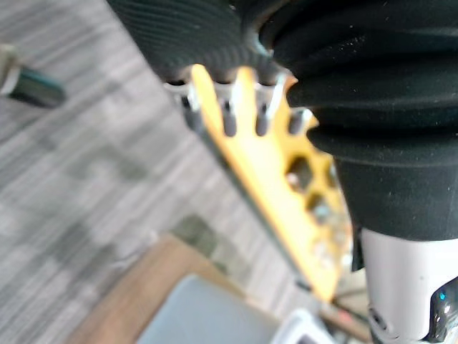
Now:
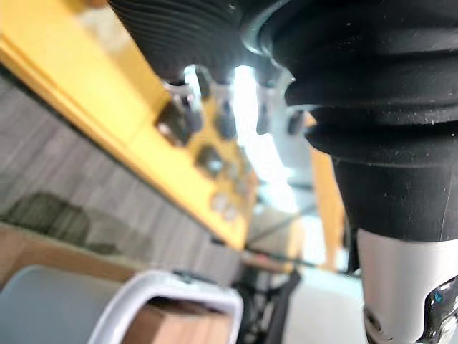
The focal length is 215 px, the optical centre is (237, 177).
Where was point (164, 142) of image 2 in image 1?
[287, 188]
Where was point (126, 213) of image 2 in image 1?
[238, 241]
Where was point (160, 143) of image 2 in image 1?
[284, 189]
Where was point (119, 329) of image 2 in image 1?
out of view
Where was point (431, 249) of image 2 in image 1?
on the gripper
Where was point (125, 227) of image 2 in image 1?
[235, 253]
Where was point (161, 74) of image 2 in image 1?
on the gripper
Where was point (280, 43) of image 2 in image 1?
on the gripper
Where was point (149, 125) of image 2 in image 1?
[280, 174]
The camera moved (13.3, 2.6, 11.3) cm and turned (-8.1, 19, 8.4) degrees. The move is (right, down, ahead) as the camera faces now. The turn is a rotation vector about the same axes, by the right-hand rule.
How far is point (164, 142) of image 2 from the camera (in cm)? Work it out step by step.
Match in image 1: (287, 188)
Lens distortion: small
Corrected for the turn = (287, 188) rotated by (8.1, -19, -8.4) degrees = (214, 155)
Disparity in x = 214 - 164 = 50 px
Pixels from centre = 214 - 237 = -23 px
Depth = (focal length · move right - pixels from centre · move ahead) / disparity = (215 · 13.3 - (-23) · 11.3) / 50 = (2859.5 - (-259.9)) / 50 = 3119.4 / 50 = 62.4 cm
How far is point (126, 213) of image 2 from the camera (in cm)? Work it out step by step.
Match in image 1: (238, 241)
Lens distortion: small
Corrected for the turn = (238, 241) rotated by (8.1, -19, -8.4) degrees = (173, 216)
Disparity in x = 173 - 126 = 47 px
Pixels from centre = 173 - 237 = -64 px
Depth = (focal length · move right - pixels from centre · move ahead) / disparity = (215 · 13.3 - (-64) · 11.3) / 47 = (2859.5 - (-723.2)) / 47 = 3582.7 / 47 = 76.2 cm
